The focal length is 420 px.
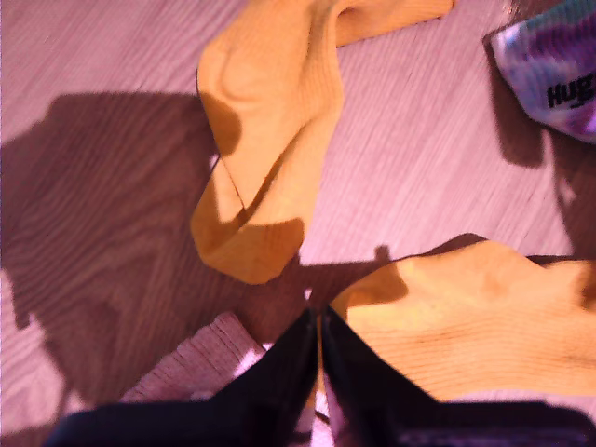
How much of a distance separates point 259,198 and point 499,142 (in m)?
0.140

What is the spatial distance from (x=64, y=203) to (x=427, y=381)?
196 millimetres

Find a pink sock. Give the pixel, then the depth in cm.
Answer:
(199,364), 19.3 cm

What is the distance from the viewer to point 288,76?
0.209 meters

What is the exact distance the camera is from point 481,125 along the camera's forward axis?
23.7 centimetres

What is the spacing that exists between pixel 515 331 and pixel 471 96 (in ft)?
0.424

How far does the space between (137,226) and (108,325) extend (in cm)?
4.9

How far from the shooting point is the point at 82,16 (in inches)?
8.49

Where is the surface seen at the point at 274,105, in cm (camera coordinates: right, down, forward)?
(-1.5, -6.1, 20.8)

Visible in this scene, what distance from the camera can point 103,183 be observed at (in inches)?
8.24

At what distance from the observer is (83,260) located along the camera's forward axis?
0.672 feet

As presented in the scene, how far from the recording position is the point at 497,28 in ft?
0.798

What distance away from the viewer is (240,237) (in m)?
0.184

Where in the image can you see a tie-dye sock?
(549, 74)

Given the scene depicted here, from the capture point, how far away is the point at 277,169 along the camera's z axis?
0.202 m

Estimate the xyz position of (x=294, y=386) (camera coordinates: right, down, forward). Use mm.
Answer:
(-2, 33, 87)
